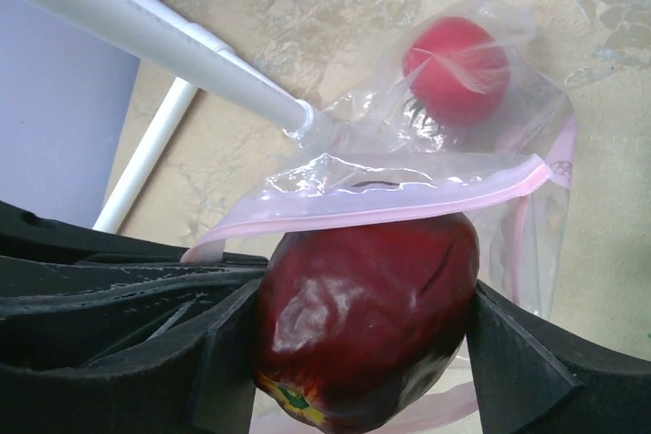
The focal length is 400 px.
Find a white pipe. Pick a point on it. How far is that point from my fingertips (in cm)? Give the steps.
Where the fingertips would meet: at (366, 295), depth ≈ 14.8 cm
White pipe: at (118, 20), depth ≈ 19.6 cm
Ahead = object depth - fingertip depth = 19.6 - 14.8 = 4.8 cm
Right of the fingertips ≈ -12.5 cm
Down from the fingertips ≈ -12.8 cm
Straight-line distance = √(ahead² + right² + down²) = √(4.8² + (-12.5)² + (-12.8)²) = 18.5 cm
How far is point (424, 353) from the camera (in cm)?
11.0
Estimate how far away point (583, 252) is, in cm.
28.2
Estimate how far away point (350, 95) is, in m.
0.378
